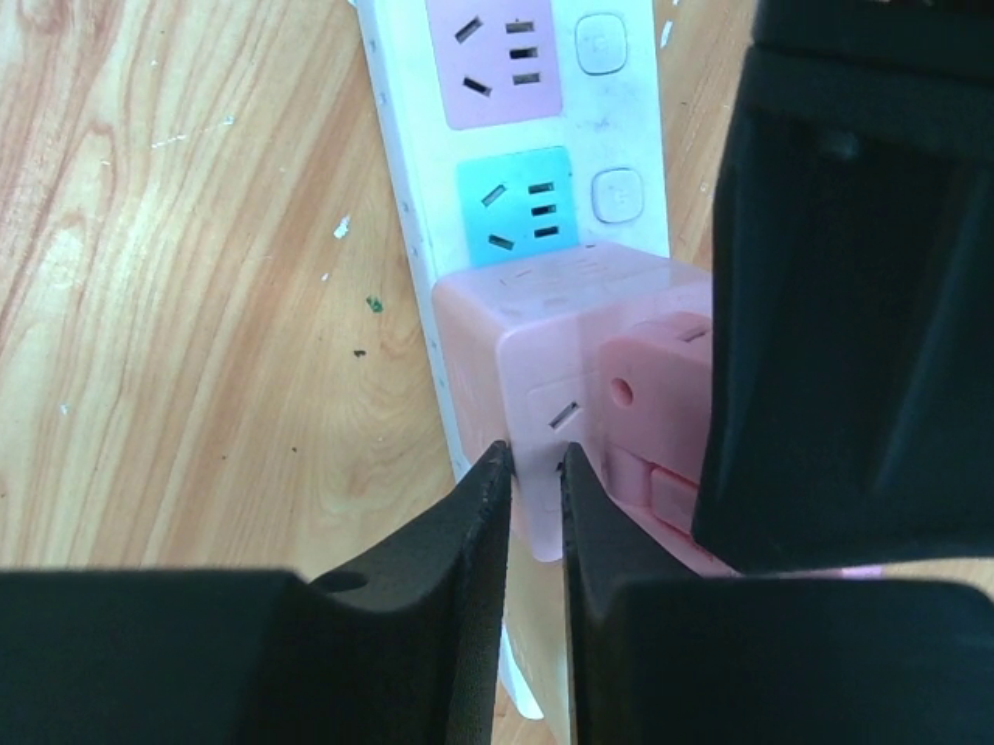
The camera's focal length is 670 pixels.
[request] Are the gripper and the socket at [516, 187] aligned to within 40 mm? True or false?
[reply] true
